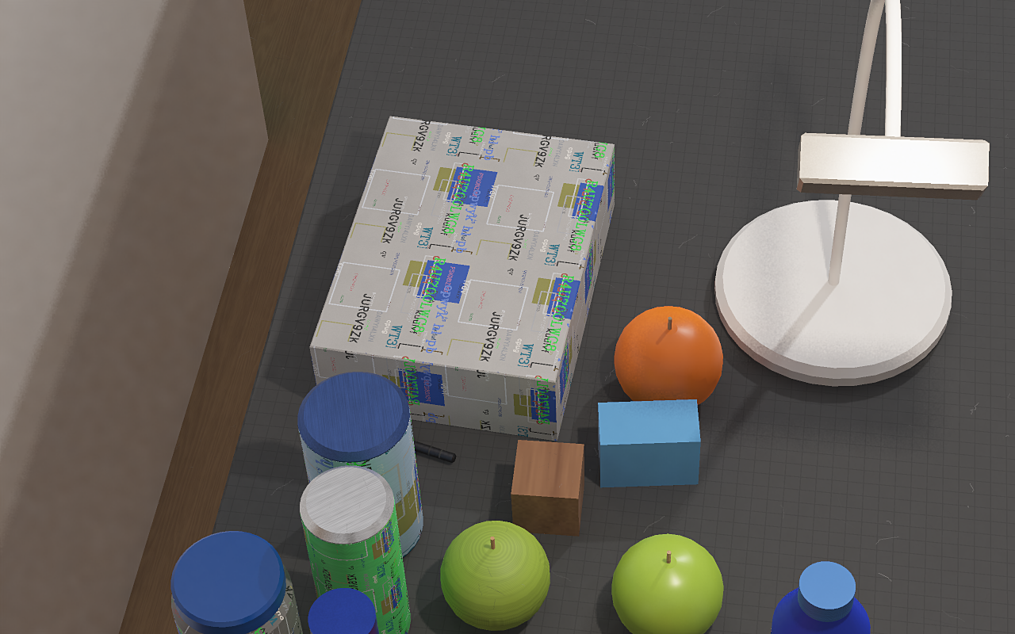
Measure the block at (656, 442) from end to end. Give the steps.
Physical size ≈ 6.3 cm
Opposite edges: (598, 445), (700, 441)
Size in the image = √((700 - 598)² + (445 - 441)²) = 102 px
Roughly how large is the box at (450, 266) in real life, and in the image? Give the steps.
Physical size ≈ 16.7 cm
Opposite edges: (346, 241), (591, 300)
Size in the image = √((591 - 346)² + (300 - 241)²) = 252 px
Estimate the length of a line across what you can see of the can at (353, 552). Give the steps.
Physical size ≈ 5.2 cm
Opposite edges: (309, 559), (400, 546)
Size in the image = √((400 - 309)² + (559 - 546)²) = 92 px
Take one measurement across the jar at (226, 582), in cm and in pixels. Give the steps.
Physical size ≈ 6.7 cm
Opposite edges: (171, 582), (291, 582)
Size in the image = 291 - 171 = 120 px
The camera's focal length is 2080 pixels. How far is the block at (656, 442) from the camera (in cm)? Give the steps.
Depth = focal length · physical size / size in the image = 2080 · 6.3 / 102 = 128.5 cm
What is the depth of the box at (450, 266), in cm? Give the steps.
Depth = focal length · physical size / size in the image = 2080 · 16.7 / 252 = 137.8 cm
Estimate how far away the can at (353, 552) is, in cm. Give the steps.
Depth = focal length · physical size / size in the image = 2080 · 5.2 / 92 = 117.6 cm
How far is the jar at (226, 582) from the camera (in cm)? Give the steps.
Depth = focal length · physical size / size in the image = 2080 · 6.7 / 120 = 116.1 cm
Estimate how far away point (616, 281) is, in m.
1.432
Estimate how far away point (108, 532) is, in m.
2.250
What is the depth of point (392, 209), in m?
1.397
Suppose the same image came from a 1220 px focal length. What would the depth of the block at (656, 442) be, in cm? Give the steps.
Depth = focal length · physical size / size in the image = 1220 · 6.3 / 102 = 75.4 cm
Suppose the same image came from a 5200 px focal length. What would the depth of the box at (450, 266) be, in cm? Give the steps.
Depth = focal length · physical size / size in the image = 5200 · 16.7 / 252 = 344.6 cm
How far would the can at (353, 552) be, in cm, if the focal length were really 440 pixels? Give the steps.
Depth = focal length · physical size / size in the image = 440 · 5.2 / 92 = 24.9 cm
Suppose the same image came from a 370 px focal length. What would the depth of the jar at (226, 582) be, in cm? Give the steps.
Depth = focal length · physical size / size in the image = 370 · 6.7 / 120 = 20.7 cm
